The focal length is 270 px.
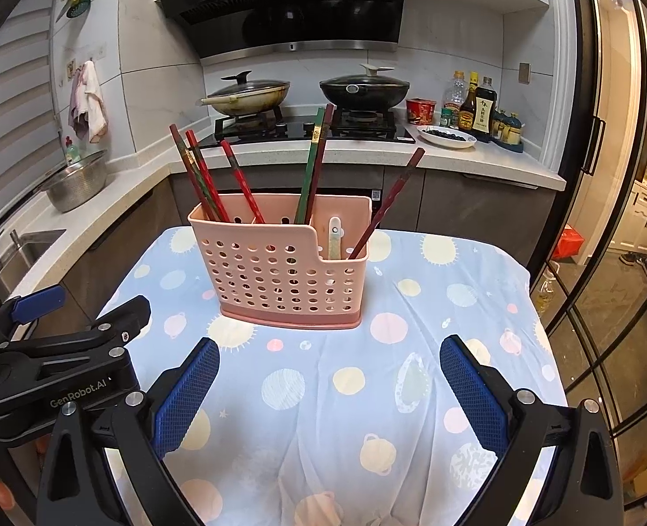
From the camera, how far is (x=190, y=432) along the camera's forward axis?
217 millimetres

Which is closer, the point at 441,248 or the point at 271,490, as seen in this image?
the point at 271,490

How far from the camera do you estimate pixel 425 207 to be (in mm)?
776

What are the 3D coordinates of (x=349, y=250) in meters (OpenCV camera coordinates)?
(0.030, -0.014, 0.314)

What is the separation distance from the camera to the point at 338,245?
0.305 meters

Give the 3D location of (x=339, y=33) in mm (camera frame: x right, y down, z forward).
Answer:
(60, -940, 825)

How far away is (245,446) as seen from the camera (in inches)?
8.40

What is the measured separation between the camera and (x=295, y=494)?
177 millimetres

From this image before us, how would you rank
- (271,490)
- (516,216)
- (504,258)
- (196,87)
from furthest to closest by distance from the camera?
(196,87) > (516,216) > (504,258) > (271,490)

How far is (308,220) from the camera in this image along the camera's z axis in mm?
290

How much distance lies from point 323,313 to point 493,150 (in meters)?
0.895

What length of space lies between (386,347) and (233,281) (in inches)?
7.51

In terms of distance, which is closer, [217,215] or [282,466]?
[282,466]

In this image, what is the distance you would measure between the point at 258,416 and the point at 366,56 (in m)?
1.300

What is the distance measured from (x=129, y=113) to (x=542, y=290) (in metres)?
1.832

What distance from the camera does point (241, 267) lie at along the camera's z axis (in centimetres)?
28.2

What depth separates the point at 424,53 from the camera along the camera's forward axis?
88.9 cm
